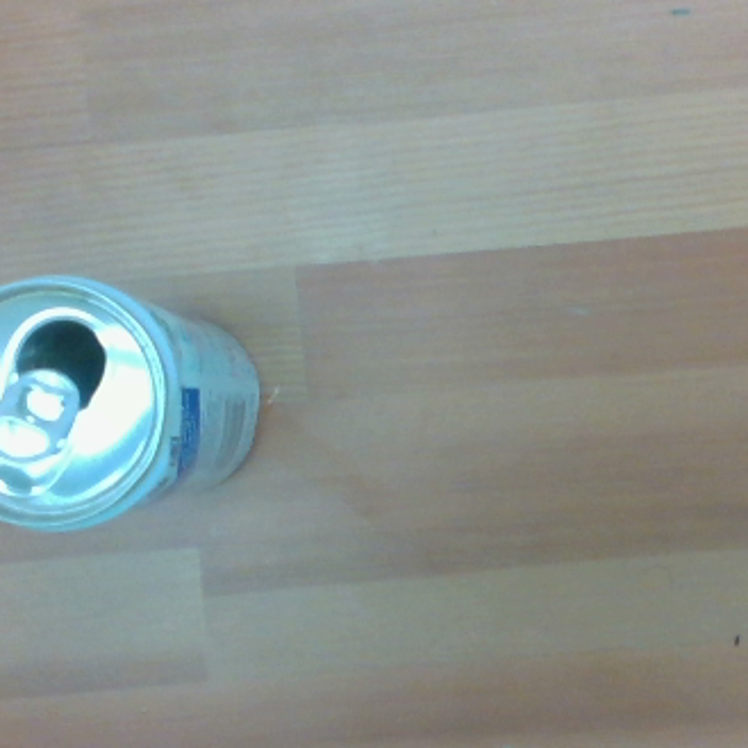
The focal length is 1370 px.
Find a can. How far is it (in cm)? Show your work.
Location: (76, 401)
Edge pixels: (88, 280), (88, 526)
Size in the image = 526 − 280 = 246 px
True size ≈ 5.1 cm
Depth = focal length × true size ÷ size in the image = 1370 × 5.1 ÷ 246 = 28.4 cm
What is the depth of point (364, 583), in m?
0.425
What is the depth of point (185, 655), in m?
0.425
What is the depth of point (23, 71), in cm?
42.8
